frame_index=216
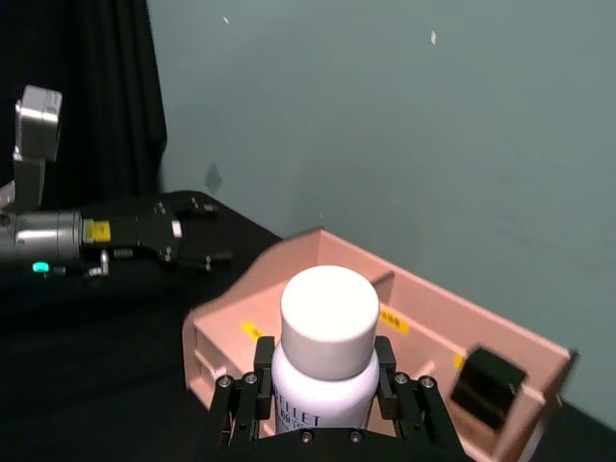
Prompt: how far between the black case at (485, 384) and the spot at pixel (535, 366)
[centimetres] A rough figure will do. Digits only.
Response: 9

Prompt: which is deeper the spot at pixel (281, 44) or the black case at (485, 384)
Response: spot at pixel (281, 44)

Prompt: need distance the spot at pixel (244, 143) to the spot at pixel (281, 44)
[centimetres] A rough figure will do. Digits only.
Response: 21

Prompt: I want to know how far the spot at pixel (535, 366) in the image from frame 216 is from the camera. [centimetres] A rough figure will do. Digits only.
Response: 31

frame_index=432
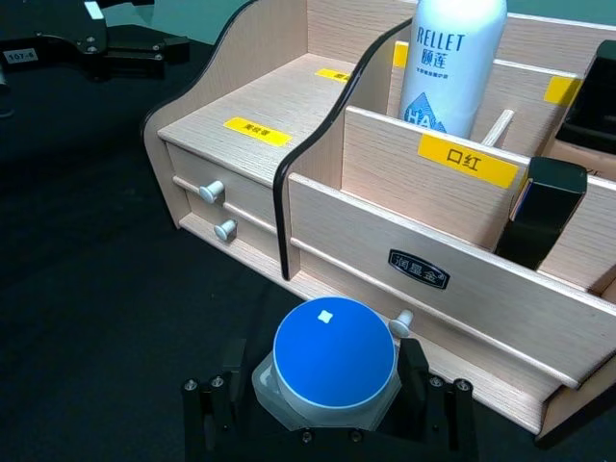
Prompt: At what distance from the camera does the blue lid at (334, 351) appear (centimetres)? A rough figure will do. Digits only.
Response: 16

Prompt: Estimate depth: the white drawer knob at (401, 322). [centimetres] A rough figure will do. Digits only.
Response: 21

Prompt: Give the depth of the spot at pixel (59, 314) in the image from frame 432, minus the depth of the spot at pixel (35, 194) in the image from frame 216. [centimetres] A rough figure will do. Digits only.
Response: -7

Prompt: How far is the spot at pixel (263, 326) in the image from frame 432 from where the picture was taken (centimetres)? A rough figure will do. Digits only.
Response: 24

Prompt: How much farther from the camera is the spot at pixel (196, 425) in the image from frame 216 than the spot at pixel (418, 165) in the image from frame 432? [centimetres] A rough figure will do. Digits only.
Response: 14

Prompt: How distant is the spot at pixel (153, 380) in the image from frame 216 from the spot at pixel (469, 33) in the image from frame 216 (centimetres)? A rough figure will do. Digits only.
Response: 51

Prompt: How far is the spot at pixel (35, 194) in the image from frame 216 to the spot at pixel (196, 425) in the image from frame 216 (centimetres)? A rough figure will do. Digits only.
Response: 25

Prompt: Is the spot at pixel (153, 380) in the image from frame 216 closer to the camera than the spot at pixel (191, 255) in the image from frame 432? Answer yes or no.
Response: no

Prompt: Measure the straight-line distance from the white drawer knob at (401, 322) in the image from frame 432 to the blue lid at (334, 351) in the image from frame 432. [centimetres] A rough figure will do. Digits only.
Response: 6

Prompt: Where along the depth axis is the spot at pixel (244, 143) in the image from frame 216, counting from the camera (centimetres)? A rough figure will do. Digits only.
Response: 76

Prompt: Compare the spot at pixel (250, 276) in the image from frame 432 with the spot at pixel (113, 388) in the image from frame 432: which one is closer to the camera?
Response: spot at pixel (113, 388) in the image from frame 432

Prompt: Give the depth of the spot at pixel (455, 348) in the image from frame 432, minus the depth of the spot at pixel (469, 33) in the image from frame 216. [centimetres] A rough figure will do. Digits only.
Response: -21

